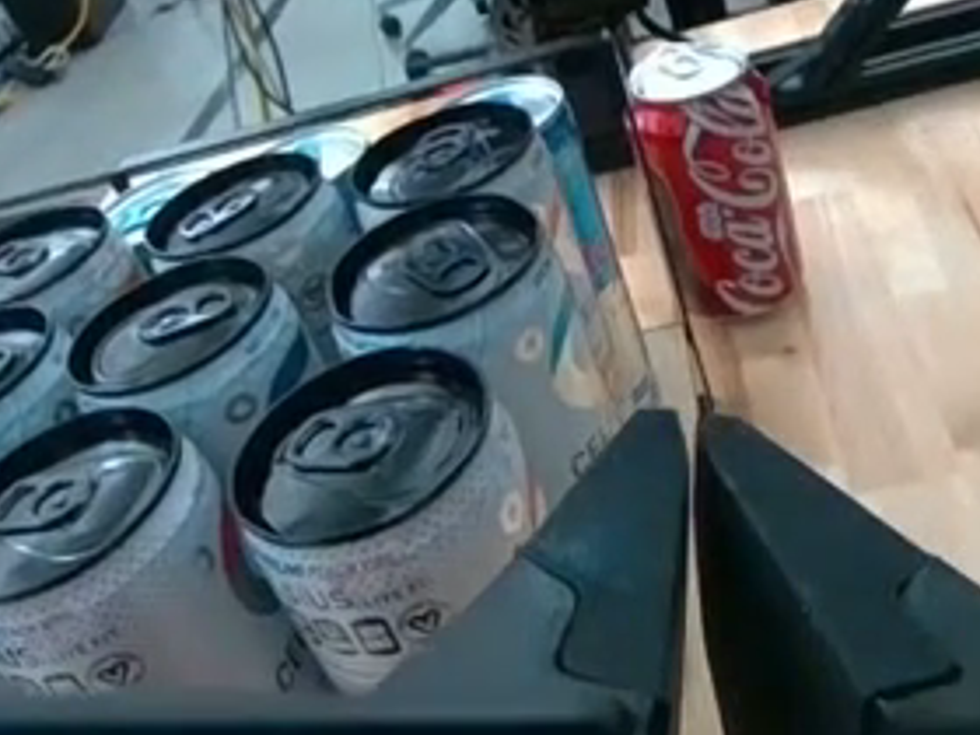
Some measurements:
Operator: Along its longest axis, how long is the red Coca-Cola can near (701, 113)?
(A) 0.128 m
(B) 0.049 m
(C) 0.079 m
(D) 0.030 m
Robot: (A) 0.128 m
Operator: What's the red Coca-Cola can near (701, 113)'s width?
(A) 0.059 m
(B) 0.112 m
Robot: (A) 0.059 m
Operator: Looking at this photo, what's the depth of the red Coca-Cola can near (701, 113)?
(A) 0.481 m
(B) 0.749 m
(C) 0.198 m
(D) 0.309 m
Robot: (A) 0.481 m
